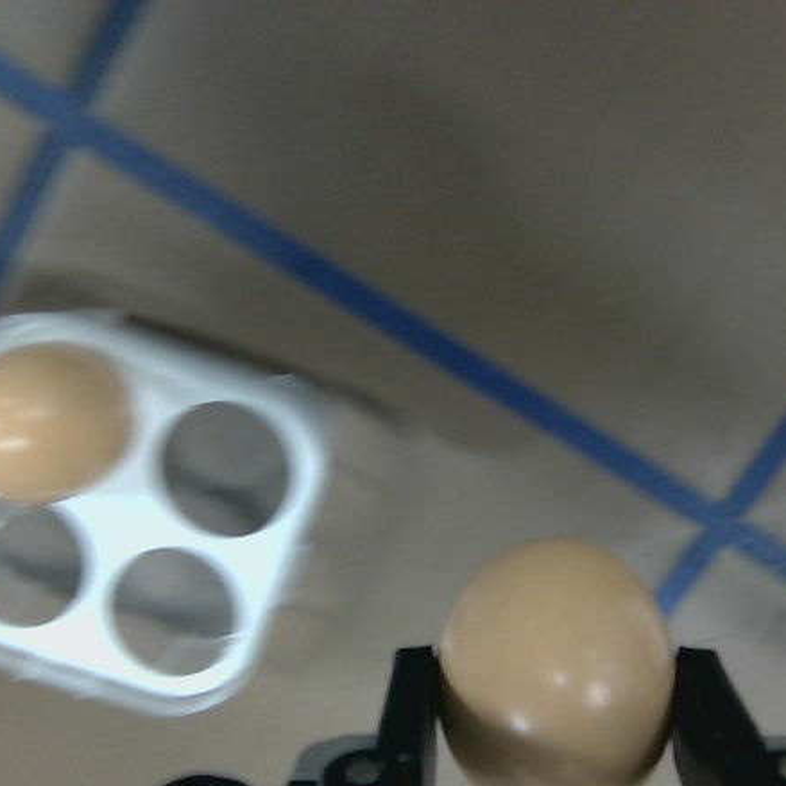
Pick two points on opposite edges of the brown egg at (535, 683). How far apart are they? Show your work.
True size ≈ 3.8 cm
Edge pixels: (444, 683), (672, 683)
Size in pixels = 672 - 444 = 228 px
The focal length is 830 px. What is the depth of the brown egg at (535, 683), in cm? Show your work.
Distance from the camera = focal length * true size / size in pixels = 830 * 3.8 / 228 = 13.8 cm
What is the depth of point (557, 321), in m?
0.252
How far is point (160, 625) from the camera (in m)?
0.267
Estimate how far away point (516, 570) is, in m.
0.143
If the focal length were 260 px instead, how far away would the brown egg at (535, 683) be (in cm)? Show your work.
Distance from the camera = focal length * true size / size in pixels = 260 * 3.8 / 228 = 4.3 cm
